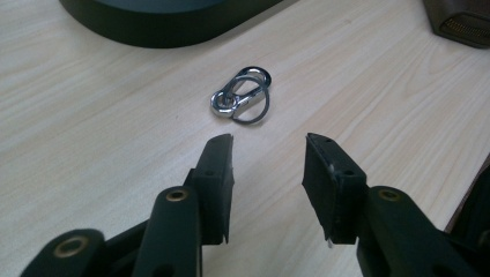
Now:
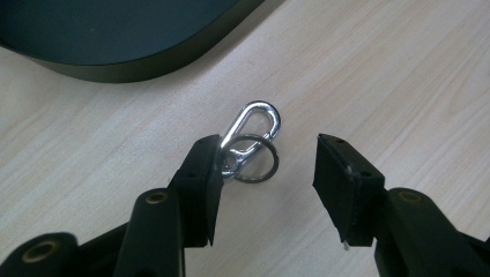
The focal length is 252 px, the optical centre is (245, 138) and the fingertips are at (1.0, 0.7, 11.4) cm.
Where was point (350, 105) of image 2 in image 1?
[326, 81]
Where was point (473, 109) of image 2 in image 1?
[423, 95]
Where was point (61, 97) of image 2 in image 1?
[101, 53]
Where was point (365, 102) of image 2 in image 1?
[337, 80]
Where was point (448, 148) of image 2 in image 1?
[407, 123]
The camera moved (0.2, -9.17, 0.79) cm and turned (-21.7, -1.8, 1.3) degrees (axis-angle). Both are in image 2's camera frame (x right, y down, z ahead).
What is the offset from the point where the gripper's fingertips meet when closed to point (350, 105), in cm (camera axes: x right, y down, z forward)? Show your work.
Same point in image 1: (326, 81)
Lens distortion: small
Without the rotation = (326, 81) rotated by (21.7, 1.8, -1.3) degrees = (348, -39)
Parallax in y = -39 - 105 = -144 px
Pixels from centre = -39 - 138 = -177 px
Depth = (focal length · move down - pixels from centre · move ahead) / parallax = (252 · (-9.17) - (-177) · 0.79) / (-144) = (-2310.84 - (-139.83)) / (-144) = -2171.01 / (-144) = 15.1 cm
Right of the camera = (x - centre x) · depth / focal length = (350 - 245) · 15.1 / 252 = 6.3 cm
Down from the camera = (y - centre y) · depth / focal length = (105 - 138) · 15.1 / 252 = -2.0 cm
From the fingertips = (right, down, depth) - fingertips = (6.3, -2.0, 15.1) - (1.0, 0.7, 11.4) = (5.3, -2.7, 3.7) cm
Between the fingers? no
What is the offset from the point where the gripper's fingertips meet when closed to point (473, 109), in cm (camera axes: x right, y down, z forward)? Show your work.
Same point in image 1: (423, 95)
Lens distortion: small
Without the rotation = (423, 95) rotated by (21.7, 1.8, -1.3) degrees = (463, -24)
Parallax in y = -24 - 109 = -133 px
Pixels from centre = -24 - 138 = -162 px
Depth = (focal length · move down - pixels from centre · move ahead) / parallax = (252 · (-9.17) - (-162) · 0.79) / (-133) = (-2310.84 - (-127.98)) / (-133) = -2182.86 / (-133) = 16.4 cm
Right of the camera ≈ 15.0 cm
Down from the camera ≈ -2.0 cm
From the fingertips = (right, down, depth) - fingertips = (15.0, -2.0, 16.4) - (1.0, 0.7, 11.4) = (14.0, -2.7, 5.0) cm
Between the fingers? no
